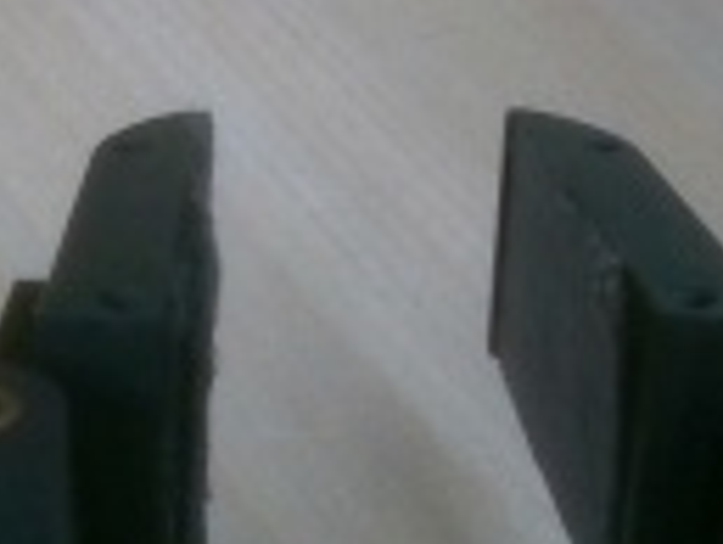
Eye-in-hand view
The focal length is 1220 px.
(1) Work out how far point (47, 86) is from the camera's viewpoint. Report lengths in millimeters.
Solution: ~153mm
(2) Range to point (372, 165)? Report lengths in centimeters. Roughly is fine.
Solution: ~15cm
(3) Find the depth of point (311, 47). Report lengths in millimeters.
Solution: ~156mm
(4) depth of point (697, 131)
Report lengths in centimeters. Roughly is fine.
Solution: ~16cm
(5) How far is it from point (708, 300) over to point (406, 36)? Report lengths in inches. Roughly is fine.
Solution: ~3in
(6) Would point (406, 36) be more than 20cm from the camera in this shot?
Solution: no
